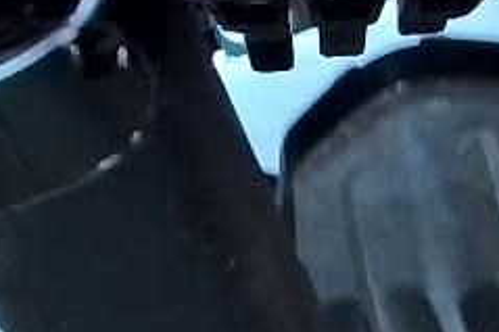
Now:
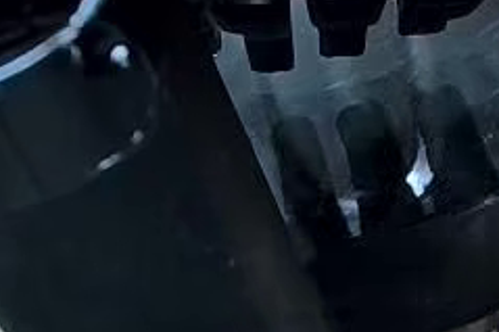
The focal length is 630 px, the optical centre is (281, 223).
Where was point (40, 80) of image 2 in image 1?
on the gripper
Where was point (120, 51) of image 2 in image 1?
on the gripper
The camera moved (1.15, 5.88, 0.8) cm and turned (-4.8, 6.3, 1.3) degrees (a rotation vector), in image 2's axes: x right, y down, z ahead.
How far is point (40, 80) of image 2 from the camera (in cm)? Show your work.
Same point in image 1: it moves with the camera, so can't triangulate
Estimated depth ≈ 5.1 cm
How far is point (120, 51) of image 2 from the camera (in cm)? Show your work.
Same point in image 1: it moves with the camera, so can't triangulate
Estimated depth ≈ 5.2 cm
